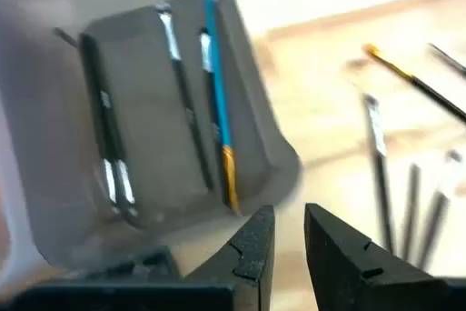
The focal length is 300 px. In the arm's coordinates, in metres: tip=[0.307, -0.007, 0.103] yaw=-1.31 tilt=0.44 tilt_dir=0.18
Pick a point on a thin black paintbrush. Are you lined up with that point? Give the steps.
Thin black paintbrush: at (371, 49)
Where the gripper would land: (270, 203)
Gap right in the picture ~ 0.085 m
Gap up in the picture ~ 0.125 m
Picture right, in the arm's axes = (cos(yaw), sin(yaw)) = (cos(-1.31), sin(-1.31)) = (0.258, -0.966)
Picture up, in the arm's axes = (-sin(yaw), cos(yaw)) = (0.966, 0.258)
Move = gap right * picture right + gap up * picture up = 0.085 * (0.258, -0.966) + 0.125 * (0.966, 0.258) = (0.143, -0.050) m
Target = tip + move = (0.307, -0.007) + (0.143, -0.050) = (0.450, -0.057) m
Length of the move = sqrt(0.143**2 + (-0.050)**2) = 0.151 m
Lined up (within 0.02 m)? 0.151 >= 0.02, so no
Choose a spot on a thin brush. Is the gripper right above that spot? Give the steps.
Thin brush: at (211, 19)
Where the gripper would land: (270, 203)
Gap right in the picture ~ -0.047 m
Gap up in the picture ~ 0.149 m
Picture right, in the arm's axes = (cos(yaw), sin(yaw)) = (cos(-1.31), sin(-1.31)) = (0.258, -0.966)
Picture up, in the arm's axes = (-sin(yaw), cos(yaw)) = (0.966, 0.258)
Move = gap right * picture right + gap up * picture up = -0.047 * (0.258, -0.966) + 0.149 * (0.966, 0.258) = (0.132, 0.084) m
Target = tip + move = (0.307, -0.007) + (0.132, 0.084) = (0.439, 0.077) m
Length of the move = sqrt(0.132**2 + 0.084**2) = 0.156 m
Lined up (within 0.02 m)? 0.156 >= 0.02, so no
